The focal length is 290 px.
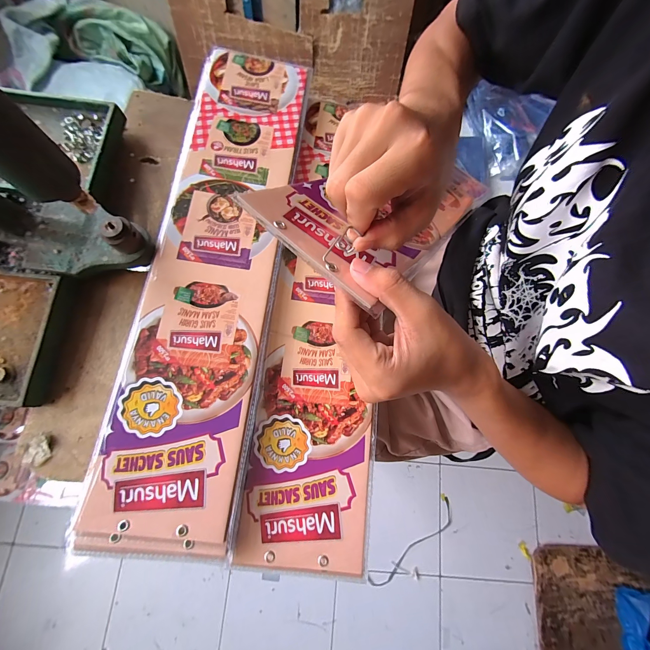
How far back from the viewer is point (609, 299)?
0.195 metres

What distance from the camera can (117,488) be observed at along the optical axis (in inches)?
10.11

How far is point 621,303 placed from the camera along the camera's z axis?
0.622 ft

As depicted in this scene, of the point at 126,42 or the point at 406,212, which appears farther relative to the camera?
the point at 126,42

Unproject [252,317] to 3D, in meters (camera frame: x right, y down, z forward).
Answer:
(-0.078, -0.008, 0.311)

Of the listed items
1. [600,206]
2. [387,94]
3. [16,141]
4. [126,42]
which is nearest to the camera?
[16,141]

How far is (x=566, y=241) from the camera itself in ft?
0.819

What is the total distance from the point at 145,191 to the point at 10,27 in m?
1.180

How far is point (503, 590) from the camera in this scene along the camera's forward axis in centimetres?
93.7

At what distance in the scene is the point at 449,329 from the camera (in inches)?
7.73

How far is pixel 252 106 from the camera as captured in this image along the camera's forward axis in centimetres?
38.3

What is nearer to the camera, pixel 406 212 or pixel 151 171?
pixel 406 212

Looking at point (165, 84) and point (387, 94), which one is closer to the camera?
point (165, 84)

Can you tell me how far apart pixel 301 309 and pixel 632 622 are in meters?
1.522

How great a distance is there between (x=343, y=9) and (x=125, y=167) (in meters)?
1.160

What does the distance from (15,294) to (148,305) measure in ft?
0.470

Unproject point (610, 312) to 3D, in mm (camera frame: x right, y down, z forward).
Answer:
(192, -8, 195)

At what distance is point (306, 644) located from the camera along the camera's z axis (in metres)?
0.882

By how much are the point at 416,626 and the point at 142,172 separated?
132.6 centimetres

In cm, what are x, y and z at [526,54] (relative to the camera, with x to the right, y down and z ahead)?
(18.0, -24.2, 25.9)

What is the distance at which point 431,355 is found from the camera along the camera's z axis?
7.55 inches

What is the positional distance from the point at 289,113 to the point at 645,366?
445mm

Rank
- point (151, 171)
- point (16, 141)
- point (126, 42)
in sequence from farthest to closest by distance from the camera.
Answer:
point (126, 42) > point (151, 171) > point (16, 141)
